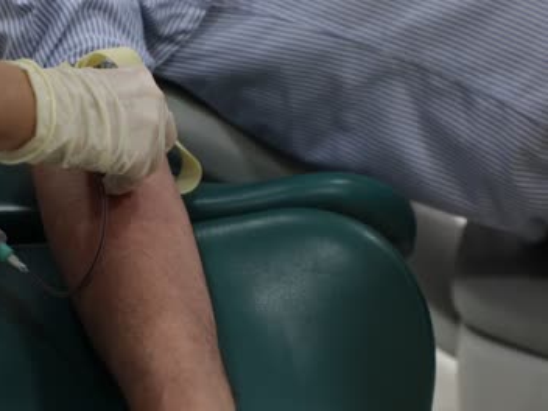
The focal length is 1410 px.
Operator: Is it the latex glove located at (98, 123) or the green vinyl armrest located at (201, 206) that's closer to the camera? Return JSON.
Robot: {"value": "latex glove"}
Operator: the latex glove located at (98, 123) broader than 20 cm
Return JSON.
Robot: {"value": false}
